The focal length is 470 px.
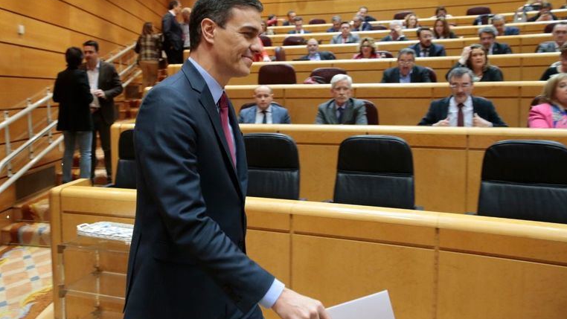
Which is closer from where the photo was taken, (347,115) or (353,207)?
(353,207)

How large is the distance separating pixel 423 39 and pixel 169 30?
288 centimetres

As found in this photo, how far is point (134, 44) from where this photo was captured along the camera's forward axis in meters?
6.16

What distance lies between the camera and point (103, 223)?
1736mm

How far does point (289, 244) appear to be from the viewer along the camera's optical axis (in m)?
1.51

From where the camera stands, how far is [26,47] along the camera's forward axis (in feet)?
12.1

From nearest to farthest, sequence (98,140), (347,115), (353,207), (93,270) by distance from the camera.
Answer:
(353,207), (93,270), (347,115), (98,140)

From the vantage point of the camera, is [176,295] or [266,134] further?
[266,134]

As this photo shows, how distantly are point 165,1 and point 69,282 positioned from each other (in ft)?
24.3

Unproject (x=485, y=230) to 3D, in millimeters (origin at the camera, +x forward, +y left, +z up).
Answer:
(1287, -555, -194)

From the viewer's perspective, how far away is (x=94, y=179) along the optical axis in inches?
137

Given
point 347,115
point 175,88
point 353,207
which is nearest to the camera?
point 175,88

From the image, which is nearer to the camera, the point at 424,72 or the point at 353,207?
the point at 353,207

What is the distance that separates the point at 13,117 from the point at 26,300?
1.46m

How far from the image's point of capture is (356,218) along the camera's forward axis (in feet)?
4.70

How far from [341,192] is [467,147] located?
68cm

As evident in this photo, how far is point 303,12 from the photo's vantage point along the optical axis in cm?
882

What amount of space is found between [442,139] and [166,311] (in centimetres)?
185

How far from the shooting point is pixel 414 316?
54.0 inches

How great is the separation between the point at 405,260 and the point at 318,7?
26.2ft

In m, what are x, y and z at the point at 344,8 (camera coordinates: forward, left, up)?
(8.56, -1.13, 2.78)

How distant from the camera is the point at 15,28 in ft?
11.6

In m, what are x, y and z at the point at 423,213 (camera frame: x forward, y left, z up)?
(1.41, -0.42, -0.16)
